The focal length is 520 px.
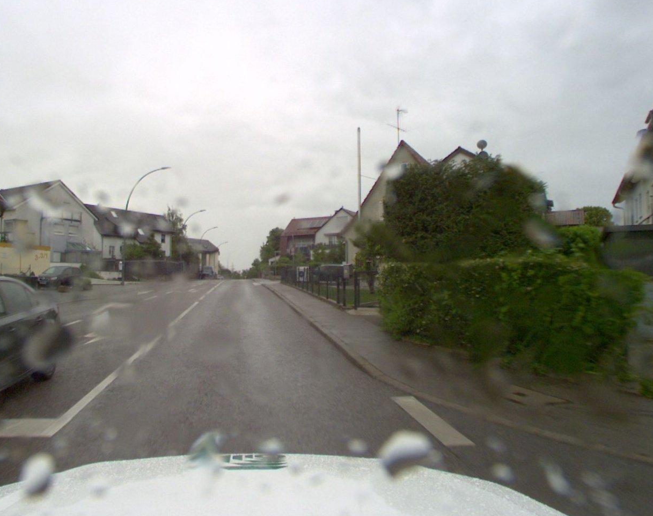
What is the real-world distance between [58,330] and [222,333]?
168 inches

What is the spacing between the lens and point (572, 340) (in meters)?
6.85

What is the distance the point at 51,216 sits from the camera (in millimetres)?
49618

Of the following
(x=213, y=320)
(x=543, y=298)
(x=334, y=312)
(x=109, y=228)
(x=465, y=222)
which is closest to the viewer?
(x=543, y=298)

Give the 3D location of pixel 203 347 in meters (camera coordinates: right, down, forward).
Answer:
(-2.22, 1.56, 8.95)

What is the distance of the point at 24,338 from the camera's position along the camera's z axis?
5626mm

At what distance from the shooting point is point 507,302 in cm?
741

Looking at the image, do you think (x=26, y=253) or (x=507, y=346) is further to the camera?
(x=26, y=253)

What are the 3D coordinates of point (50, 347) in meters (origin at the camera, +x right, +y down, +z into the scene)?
(-3.80, 1.21, 6.58)

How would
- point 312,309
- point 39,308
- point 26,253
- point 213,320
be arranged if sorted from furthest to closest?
point 26,253 → point 312,309 → point 213,320 → point 39,308

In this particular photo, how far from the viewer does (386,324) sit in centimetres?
1000

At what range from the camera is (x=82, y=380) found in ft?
20.8

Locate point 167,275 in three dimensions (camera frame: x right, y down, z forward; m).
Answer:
(-19.68, 2.14, 61.23)

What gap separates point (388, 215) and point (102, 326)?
738 centimetres

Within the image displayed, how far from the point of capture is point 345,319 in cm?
1235

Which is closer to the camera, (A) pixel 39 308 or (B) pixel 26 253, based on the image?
(A) pixel 39 308

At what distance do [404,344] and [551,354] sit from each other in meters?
2.59

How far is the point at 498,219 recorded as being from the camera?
1207 centimetres

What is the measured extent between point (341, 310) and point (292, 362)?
7.12m

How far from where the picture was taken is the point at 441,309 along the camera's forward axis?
854 centimetres

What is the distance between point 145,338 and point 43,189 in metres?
48.3

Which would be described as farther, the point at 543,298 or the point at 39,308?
the point at 543,298

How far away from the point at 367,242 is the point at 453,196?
10092mm
